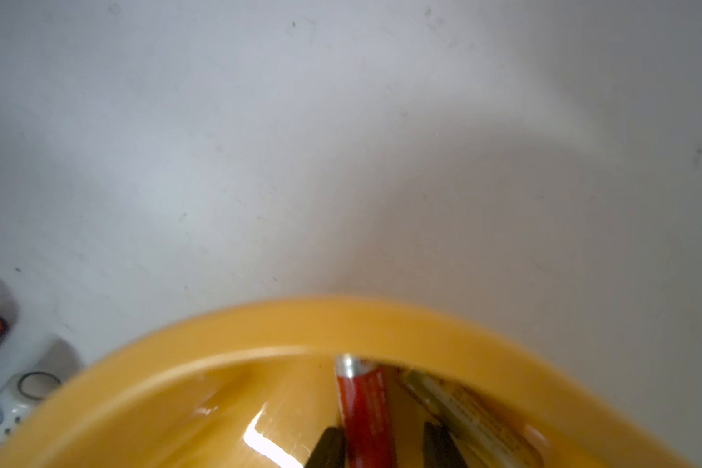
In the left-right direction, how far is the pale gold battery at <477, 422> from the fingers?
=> Right 2.7 centimeters.
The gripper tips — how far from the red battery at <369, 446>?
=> About 1.3 centimeters.
